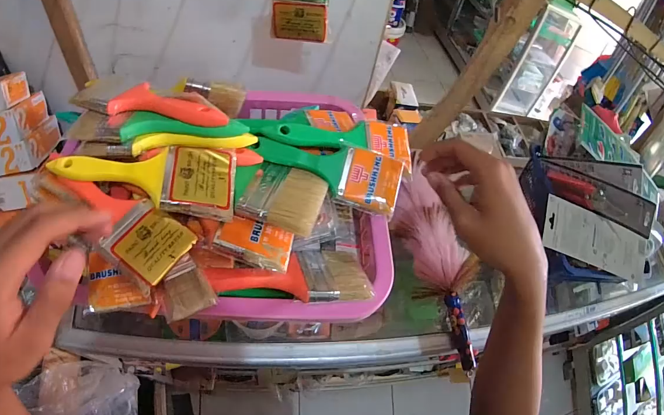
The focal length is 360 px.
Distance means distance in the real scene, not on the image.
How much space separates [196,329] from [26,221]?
461mm

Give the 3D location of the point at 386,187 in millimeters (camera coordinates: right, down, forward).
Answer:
(61, -22, 402)

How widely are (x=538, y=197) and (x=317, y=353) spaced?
510mm

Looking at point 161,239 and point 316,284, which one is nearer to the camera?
point 161,239

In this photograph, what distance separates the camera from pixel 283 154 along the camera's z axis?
1.283 feet

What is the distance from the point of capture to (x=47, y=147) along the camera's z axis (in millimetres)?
476

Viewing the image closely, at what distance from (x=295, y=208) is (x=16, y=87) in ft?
1.705

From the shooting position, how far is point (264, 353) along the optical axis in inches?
17.19

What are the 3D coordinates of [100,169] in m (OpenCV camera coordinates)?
(-0.221, -0.038, 0.293)

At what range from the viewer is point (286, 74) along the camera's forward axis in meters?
0.578

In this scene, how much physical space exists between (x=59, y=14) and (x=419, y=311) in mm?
794

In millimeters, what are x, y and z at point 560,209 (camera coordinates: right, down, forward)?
(398, 2, 529)

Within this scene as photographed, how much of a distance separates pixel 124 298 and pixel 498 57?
2.179ft

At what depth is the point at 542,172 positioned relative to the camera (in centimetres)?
60.9

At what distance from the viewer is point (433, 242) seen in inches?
20.74

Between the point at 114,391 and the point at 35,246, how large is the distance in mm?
593

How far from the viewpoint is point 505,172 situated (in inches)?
11.09

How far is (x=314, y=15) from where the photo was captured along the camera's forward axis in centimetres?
41.8

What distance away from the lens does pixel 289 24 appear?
1.405ft
